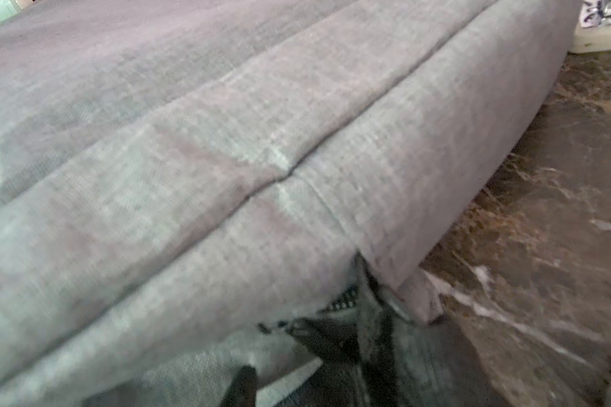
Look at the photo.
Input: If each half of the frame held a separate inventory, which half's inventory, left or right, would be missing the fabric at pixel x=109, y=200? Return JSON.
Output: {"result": "right"}
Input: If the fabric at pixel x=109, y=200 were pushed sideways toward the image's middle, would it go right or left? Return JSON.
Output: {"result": "right"}
